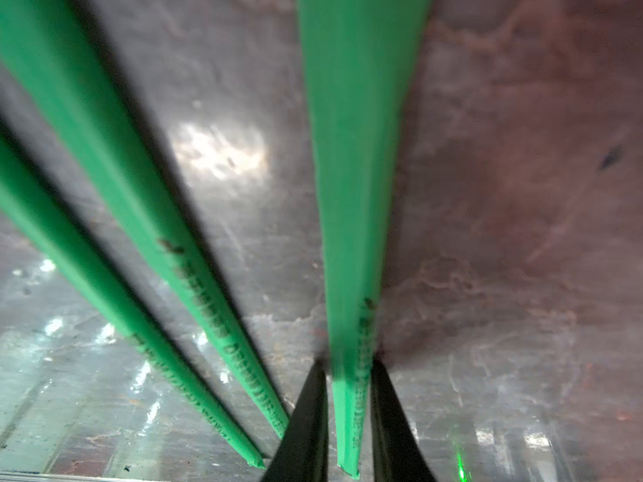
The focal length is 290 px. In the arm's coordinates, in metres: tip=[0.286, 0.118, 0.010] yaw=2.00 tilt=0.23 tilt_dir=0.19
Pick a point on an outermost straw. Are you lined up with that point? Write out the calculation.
Outermost straw: pixel (354, 184)
Where the gripper would land: (353, 382)
Gap right in the image ~ 0.000 m
Gap up in the image ~ 0.072 m
Image right, in the arm's axes = (cos(yaw), sin(yaw)) = (cos(2.00), sin(2.00)) = (-0.416, 0.909)
Image up, in the arm's axes = (-sin(yaw), cos(yaw)) = (-0.909, -0.416)
Move = gap right * image right + gap up * image up = 0.000 * (-0.416, 0.909) + 0.072 * (-0.909, -0.416) = (-0.065, -0.030) m
New position = tip + move = (0.286, 0.118) + (-0.065, -0.030) = (0.221, 0.088) m
Length of the move = sqrt((-0.065)**2 + (-0.030)**2) = 0.072 m
Lined up (within 0.02 m)? 0.072 >= 0.02, so no
